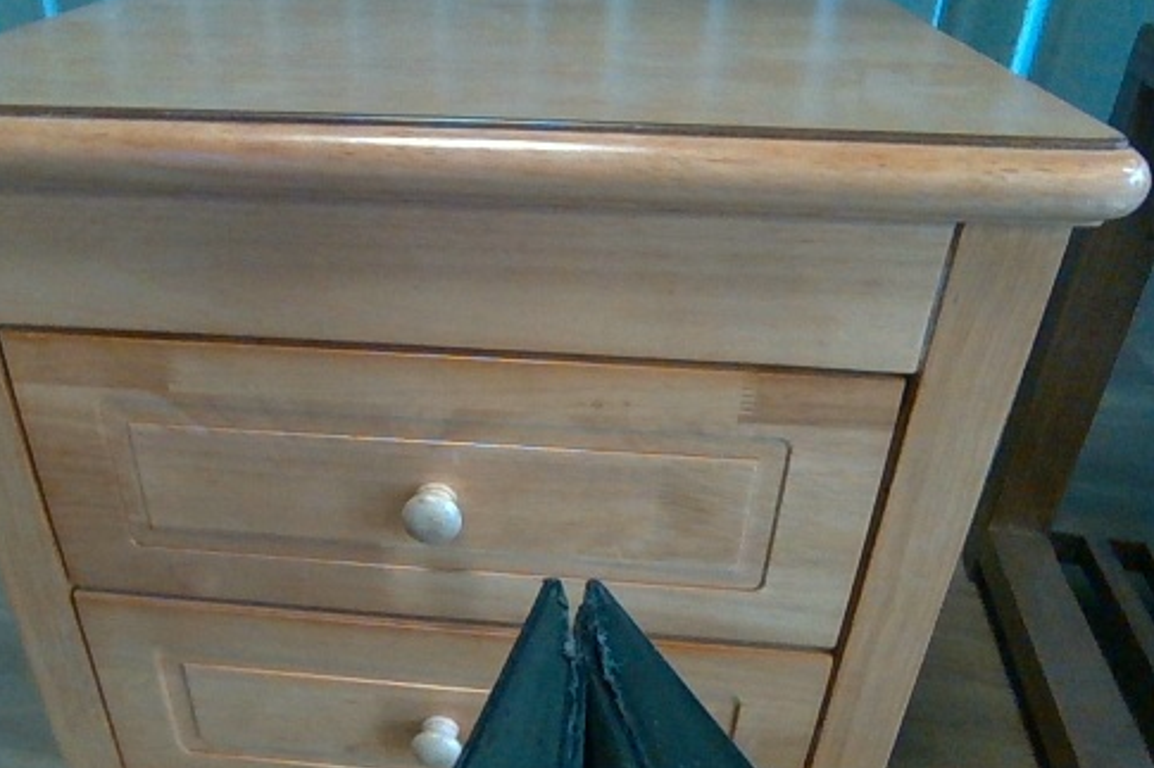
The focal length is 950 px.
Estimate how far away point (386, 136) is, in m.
0.320
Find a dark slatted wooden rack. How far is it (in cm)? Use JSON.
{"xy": [1114, 666], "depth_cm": 72.3}
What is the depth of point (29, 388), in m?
0.406
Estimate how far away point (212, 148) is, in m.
0.324
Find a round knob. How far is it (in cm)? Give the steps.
Location: (429, 512)
Opposite edges: (414, 494), (456, 536)
Span in pixels = √((456 - 414)² + (536 - 494)²) = 59 px
Physical span ≈ 2.6 cm
Distance = focal length × physical span / span in pixels = 950 × 2.6 / 59 = 41.9 cm
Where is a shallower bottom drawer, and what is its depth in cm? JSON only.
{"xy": [308, 712], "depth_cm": 50.3}
